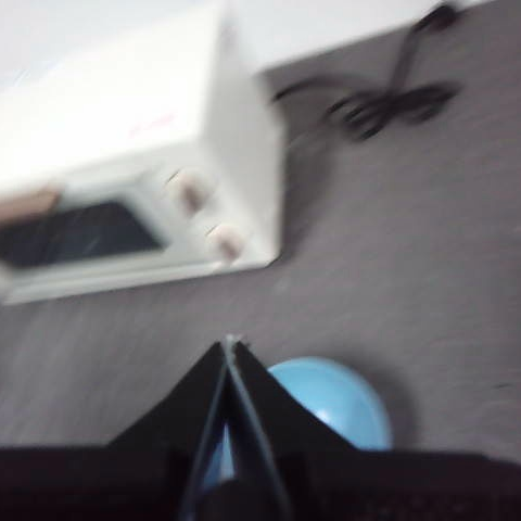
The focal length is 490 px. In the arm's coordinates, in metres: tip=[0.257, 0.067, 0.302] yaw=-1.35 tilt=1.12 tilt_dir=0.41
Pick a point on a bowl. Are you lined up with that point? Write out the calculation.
Bowl: pixel (335, 405)
Where the gripper would land if lowered straight down: below the picture
Gap right in the picture ≈ -0.010 m
Gap up in the picture ≈ 0.099 m
Picture right, in the arm's axes = (cos(yaw), sin(yaw)) = (cos(-1.35), sin(-1.35)) = (0.219, -0.976)
Picture up, in the arm's axes = (-sin(yaw), cos(yaw)) = (0.976, 0.219)
Move = gap right * picture right + gap up * picture up = -0.010 * (0.219, -0.976) + 0.099 * (0.976, 0.219) = (0.094, 0.031) m
Target = tip + move = (0.257, 0.067) + (0.094, 0.031) = (0.351, 0.098) m
Distance to move = sqrt(0.094^2 + 0.031^2) = 0.099 m
Lined up (within 0.02 m)? 0.099 >= 0.02, so no
